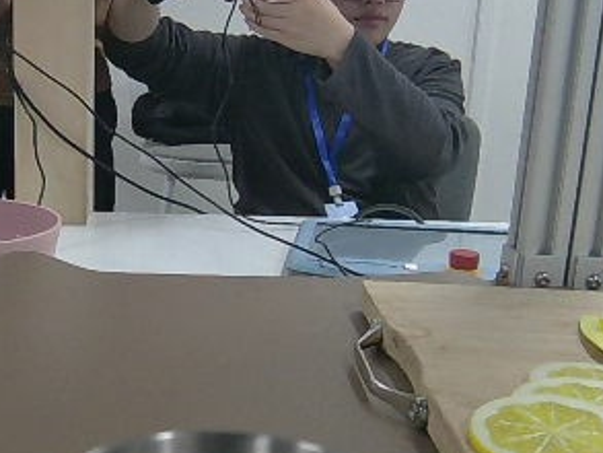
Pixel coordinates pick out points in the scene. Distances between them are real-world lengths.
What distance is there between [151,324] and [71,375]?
89 mm

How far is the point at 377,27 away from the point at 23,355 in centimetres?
118.4

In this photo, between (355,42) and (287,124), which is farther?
(287,124)

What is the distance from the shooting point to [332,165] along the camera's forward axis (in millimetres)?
1579

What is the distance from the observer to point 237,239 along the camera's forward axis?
3.905ft

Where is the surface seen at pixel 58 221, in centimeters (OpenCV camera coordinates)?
(-20.7, -0.5, 80.1)

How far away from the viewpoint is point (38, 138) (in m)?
1.175

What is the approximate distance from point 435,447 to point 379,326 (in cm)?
12.0

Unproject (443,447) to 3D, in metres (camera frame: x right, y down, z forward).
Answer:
(0.056, 0.088, 0.390)

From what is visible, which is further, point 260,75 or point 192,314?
point 260,75

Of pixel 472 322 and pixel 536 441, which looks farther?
pixel 472 322

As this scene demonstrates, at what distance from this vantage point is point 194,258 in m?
1.096

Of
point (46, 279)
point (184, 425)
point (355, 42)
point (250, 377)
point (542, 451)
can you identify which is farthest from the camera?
point (355, 42)

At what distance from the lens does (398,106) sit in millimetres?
1402

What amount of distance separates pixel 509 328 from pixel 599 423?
0.448 feet

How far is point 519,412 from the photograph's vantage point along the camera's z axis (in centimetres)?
38.4

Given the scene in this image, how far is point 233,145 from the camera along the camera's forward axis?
165.7 cm

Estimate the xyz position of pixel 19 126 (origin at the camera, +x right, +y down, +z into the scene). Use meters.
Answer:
(-0.353, -0.127, 1.174)

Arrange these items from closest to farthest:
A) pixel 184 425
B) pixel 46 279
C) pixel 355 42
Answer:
pixel 184 425, pixel 46 279, pixel 355 42

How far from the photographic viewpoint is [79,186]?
120.1 cm

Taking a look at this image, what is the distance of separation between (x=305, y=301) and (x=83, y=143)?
0.682 m

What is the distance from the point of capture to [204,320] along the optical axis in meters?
0.545

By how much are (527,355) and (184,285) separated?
0.227 metres
